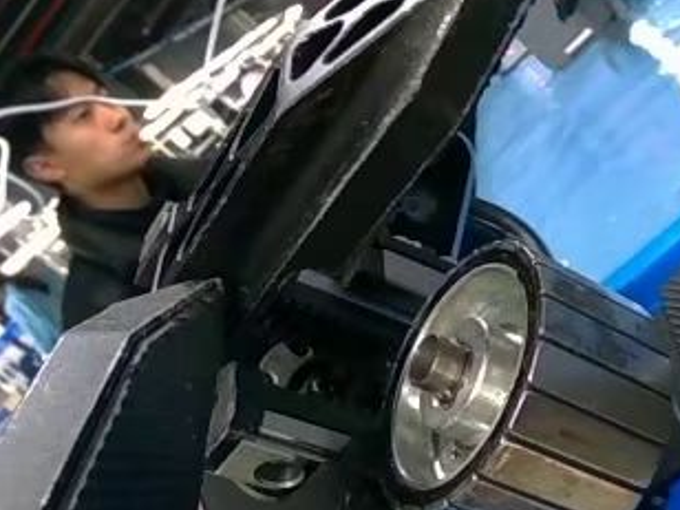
<question>distance camera the ridged silver cylinder at (511, 398)
Measure in cm. No need to be exact.</question>
<answer>10 centimeters.</answer>
<question>What is the distance between the camera and pixel (336, 314) in cm? No need to be exact.</question>
<answer>13 centimeters.</answer>
<question>What's nearer the camera in this picture, pixel (160, 440) or pixel (458, 433)?</question>
<answer>Pixel (160, 440).</answer>
